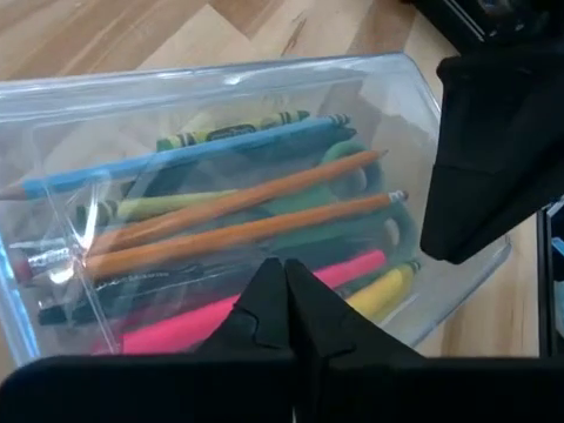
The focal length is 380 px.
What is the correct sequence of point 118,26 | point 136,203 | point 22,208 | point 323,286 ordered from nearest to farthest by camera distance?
1. point 323,286
2. point 22,208
3. point 136,203
4. point 118,26

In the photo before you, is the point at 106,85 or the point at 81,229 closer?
the point at 81,229

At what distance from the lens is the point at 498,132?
149mm

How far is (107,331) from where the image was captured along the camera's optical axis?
11.9cm

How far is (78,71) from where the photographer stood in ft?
0.470

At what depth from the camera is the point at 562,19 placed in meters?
0.133

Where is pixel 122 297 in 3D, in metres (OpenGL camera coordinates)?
(-0.054, -0.029, -0.125)

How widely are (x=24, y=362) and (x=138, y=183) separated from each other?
69 mm

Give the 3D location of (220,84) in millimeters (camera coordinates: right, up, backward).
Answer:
(-30, 61, -180)

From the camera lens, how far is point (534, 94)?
141 millimetres

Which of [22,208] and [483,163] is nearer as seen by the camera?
[22,208]

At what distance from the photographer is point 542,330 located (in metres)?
0.262

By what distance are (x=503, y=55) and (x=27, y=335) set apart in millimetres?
187

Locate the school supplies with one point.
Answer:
(228,223)

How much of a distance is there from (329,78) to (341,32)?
0.157 ft

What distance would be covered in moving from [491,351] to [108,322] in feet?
0.688

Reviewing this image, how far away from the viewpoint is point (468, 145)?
0.514ft

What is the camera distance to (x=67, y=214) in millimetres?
124
